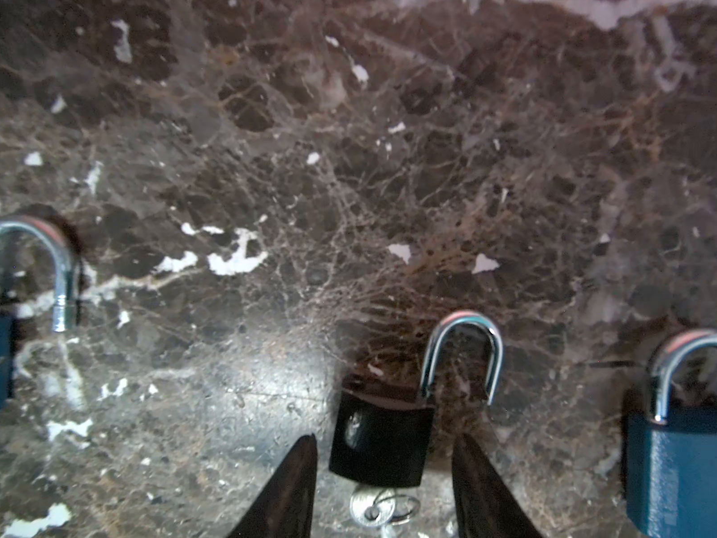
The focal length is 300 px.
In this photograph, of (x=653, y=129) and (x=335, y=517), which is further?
(x=335, y=517)

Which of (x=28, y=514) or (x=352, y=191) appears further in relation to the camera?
(x=28, y=514)

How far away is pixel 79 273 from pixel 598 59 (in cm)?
18.7

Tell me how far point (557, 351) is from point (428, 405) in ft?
0.16

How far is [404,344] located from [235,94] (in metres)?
0.10

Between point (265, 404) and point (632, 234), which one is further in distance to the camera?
point (265, 404)

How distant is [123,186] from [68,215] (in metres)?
0.02

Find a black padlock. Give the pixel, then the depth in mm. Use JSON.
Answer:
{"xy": [381, 443], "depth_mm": 93}

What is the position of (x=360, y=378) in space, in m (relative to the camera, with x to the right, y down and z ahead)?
(0.001, 0.037, 0.107)

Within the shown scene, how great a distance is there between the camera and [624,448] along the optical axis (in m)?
0.10

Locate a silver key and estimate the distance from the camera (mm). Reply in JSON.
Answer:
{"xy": [377, 508], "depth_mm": 108}

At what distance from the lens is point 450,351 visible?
4.00 inches

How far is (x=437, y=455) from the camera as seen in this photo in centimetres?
10.5

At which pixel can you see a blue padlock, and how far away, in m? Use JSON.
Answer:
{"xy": [700, 470], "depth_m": 0.080}

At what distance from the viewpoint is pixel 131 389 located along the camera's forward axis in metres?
0.12

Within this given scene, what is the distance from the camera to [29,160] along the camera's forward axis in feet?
0.38

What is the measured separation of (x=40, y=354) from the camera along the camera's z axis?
0.406ft

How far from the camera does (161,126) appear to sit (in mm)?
109

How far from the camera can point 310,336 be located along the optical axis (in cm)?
10.8

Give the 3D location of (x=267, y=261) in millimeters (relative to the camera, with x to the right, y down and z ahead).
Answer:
(-31, -2, 108)
